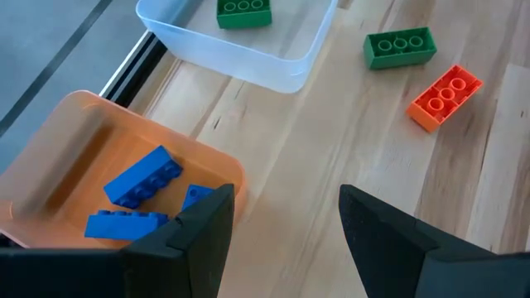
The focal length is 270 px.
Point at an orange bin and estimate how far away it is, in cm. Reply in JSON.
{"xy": [94, 137], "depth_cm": 28.0}
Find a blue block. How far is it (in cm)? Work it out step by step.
Pixel: (146, 177)
Edge pixels: (113, 202), (171, 159)
Span in pixels = √((171 − 113)² + (202 − 159)²) = 72 px
True span ≈ 6.2 cm
Distance from the camera = focal length × true span / span in pixels = 270 × 6.2 / 72 = 23.2 cm
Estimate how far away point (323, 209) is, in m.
0.247
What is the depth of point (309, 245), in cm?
23.8
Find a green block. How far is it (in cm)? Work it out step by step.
Pixel: (402, 48)
Edge pixels: (365, 53), (434, 43)
Span in pixels = √((434 − 365)² + (53 − 43)²) = 70 px
True span ≈ 6.8 cm
Distance from the camera = focal length × true span / span in pixels = 270 × 6.8 / 70 = 26.2 cm
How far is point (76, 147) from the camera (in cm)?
26.8
